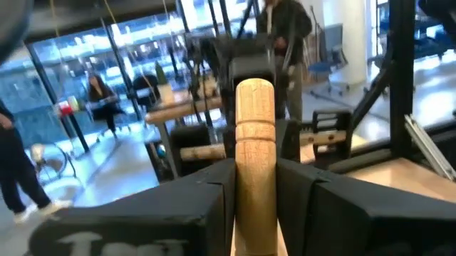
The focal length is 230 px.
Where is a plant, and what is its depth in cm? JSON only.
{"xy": [162, 79], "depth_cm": 222.7}
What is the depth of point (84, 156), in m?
3.732
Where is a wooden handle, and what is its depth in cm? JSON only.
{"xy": [255, 242], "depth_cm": 9.2}
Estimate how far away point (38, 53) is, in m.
3.777
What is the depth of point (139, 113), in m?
3.797
